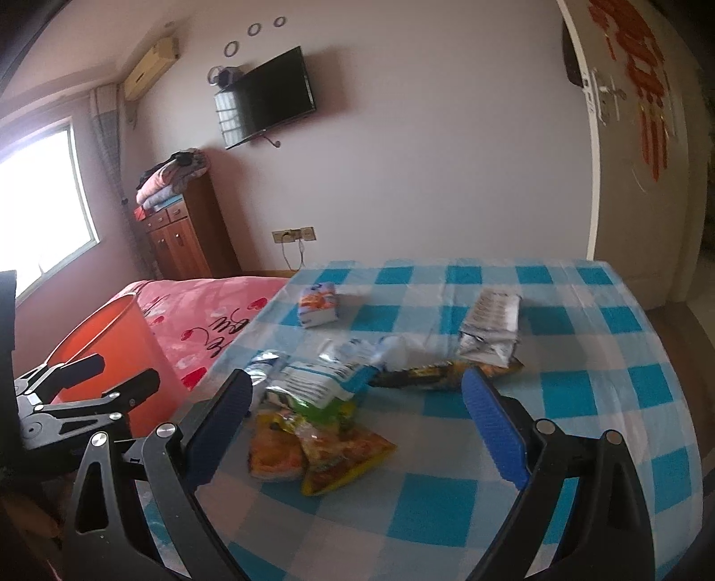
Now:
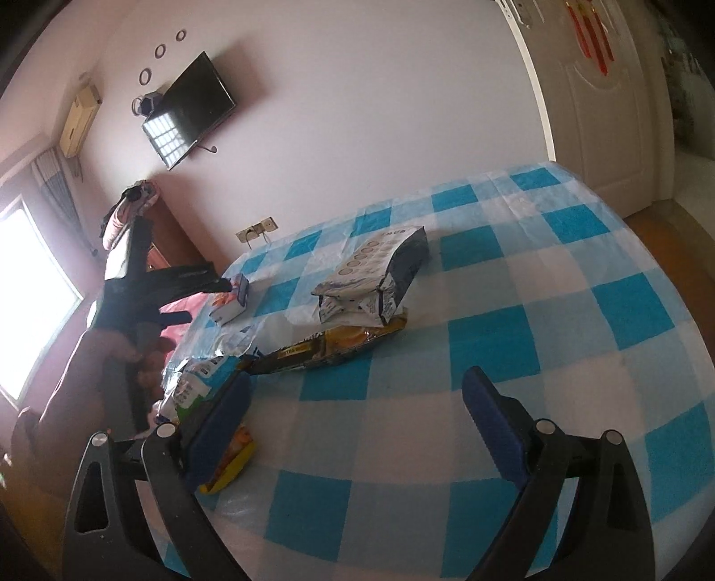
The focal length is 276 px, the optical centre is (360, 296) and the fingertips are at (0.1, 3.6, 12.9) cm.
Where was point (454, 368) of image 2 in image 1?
[546, 405]
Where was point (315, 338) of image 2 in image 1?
[445, 366]
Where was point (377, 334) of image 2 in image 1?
[497, 372]
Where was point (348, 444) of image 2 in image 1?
[473, 453]
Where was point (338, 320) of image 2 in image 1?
[472, 356]
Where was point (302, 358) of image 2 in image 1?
[431, 380]
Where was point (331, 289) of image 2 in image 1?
[476, 331]
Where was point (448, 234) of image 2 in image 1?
[533, 306]
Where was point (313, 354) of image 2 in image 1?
[440, 378]
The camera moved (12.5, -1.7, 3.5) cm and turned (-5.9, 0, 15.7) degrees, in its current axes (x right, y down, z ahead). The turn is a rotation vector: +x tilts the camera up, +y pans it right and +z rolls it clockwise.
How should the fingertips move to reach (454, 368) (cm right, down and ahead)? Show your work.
In image 1: (546, 405)
Lens distortion: too large to triangulate
Depth by eye ≈ 16.4 cm
Right of the camera ≈ 6.0 cm
Down from the camera ≈ 4.6 cm
Offset = (right, down, depth) − fingertips = (6.0, 4.6, 16.4) − (0.1, 3.6, 12.9) = (5.9, 1.0, 3.5) cm
Between the fingers? no
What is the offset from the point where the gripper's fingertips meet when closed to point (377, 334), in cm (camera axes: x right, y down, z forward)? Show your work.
In image 1: (497, 372)
Lens distortion: too large to triangulate
Depth by eye ≈ 19.1 cm
Right of the camera = (x − centre x) × depth / focal length = (377 − 360) × 19.1 / 276 = 1.2 cm
Down from the camera = (y − centre y) × depth / focal length = (334 − 296) × 19.1 / 276 = 2.6 cm
Offset = (right, down, depth) − fingertips = (1.2, 2.6, 19.1) − (0.1, 3.6, 12.9) = (1.1, -1.0, 6.2) cm
Between the fingers? no
